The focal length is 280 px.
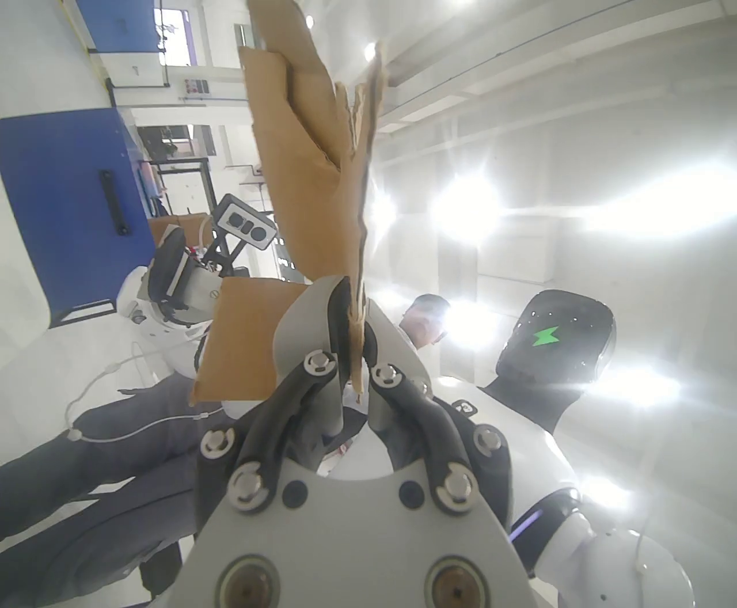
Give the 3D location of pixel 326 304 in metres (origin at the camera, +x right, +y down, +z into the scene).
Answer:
(-0.012, 0.000, 0.106)

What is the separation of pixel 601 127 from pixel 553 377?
3878 millimetres

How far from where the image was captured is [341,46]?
474.4cm

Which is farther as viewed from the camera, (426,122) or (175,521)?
(426,122)

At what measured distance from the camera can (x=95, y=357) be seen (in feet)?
6.614

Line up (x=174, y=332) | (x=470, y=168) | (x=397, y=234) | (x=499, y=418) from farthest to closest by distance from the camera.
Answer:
1. (x=397, y=234)
2. (x=470, y=168)
3. (x=499, y=418)
4. (x=174, y=332)

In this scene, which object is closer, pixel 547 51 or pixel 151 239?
pixel 151 239

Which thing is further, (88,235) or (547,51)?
(547,51)

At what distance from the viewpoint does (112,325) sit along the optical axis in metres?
2.579

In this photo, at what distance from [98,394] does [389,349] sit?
2.668 m

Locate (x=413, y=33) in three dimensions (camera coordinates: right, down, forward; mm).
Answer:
(827, -4047, 3890)

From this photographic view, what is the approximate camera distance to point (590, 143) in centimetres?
291.7

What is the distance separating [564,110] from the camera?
3.046m

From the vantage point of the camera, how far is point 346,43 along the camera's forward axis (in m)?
4.651

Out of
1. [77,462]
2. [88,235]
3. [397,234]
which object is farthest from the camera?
[397,234]

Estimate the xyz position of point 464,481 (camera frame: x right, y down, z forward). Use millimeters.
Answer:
(24, 40, 61)

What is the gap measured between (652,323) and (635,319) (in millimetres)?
161

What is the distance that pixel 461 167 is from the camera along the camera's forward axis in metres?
4.389

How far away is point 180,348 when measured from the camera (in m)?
0.368

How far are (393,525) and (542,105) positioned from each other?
4660 millimetres

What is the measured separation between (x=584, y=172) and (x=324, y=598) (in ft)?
14.056

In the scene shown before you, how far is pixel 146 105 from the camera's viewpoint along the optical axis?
455.8 centimetres

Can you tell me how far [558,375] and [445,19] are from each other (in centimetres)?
503.0
